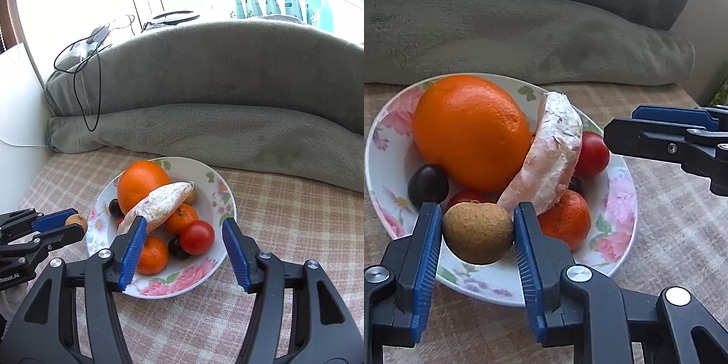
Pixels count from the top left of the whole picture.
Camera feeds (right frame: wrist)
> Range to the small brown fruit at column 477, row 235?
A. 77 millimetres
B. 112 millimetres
B.
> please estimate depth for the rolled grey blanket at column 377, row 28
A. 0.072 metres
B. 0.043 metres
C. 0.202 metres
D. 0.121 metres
C.
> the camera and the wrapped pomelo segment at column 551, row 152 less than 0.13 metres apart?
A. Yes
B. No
B.
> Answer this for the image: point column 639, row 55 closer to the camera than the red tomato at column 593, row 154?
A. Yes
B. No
B.
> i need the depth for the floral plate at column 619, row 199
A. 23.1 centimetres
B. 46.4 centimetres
A.
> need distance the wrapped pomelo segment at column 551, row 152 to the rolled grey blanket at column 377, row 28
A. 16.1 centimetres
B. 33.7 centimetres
A.
